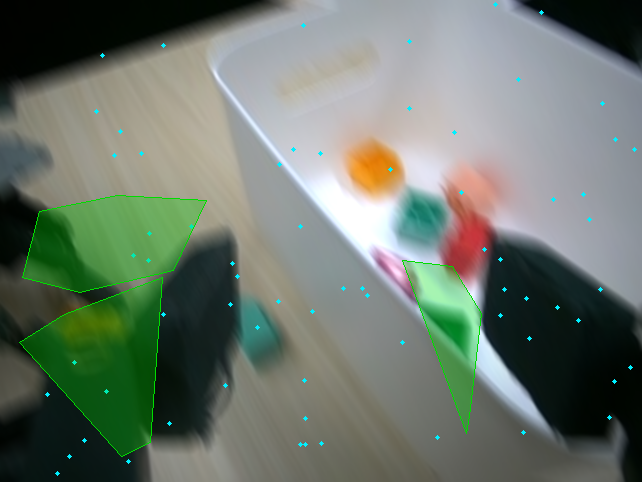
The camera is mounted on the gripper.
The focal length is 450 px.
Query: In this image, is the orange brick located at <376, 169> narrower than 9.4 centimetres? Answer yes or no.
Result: Yes.
